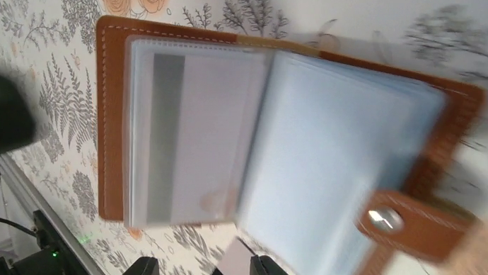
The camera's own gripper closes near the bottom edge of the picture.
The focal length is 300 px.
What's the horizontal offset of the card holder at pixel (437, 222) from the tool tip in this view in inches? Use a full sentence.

To line the gripper up with the card holder at pixel (437, 222), it needs to move 3.0 inches right.

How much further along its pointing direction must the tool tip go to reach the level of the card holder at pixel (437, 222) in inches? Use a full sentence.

Along where the gripper points, the separation between its tips and the card holder at pixel (437, 222) is 0.5 inches.

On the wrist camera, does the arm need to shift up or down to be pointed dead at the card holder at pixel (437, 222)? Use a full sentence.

In the gripper's camera frame, the direction toward the card holder at pixel (437, 222) is up.

